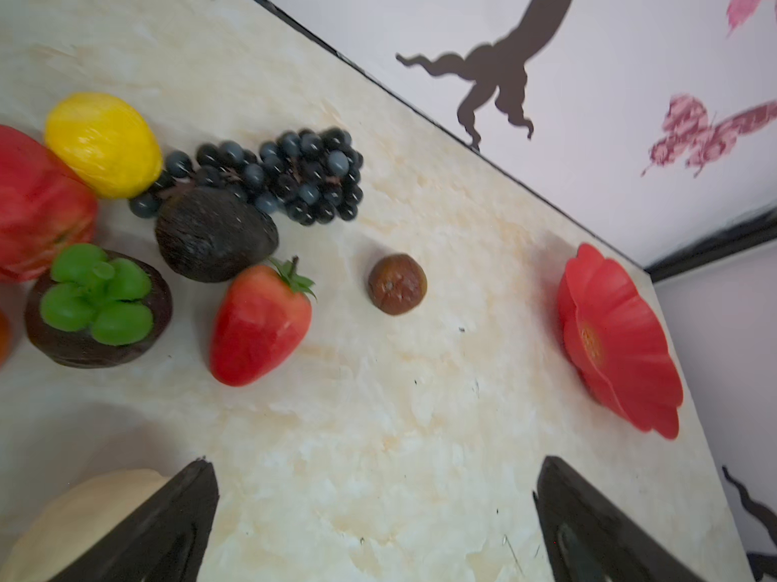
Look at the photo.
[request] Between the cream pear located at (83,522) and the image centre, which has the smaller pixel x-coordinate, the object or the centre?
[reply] the object
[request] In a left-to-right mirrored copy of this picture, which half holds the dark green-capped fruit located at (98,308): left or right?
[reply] right
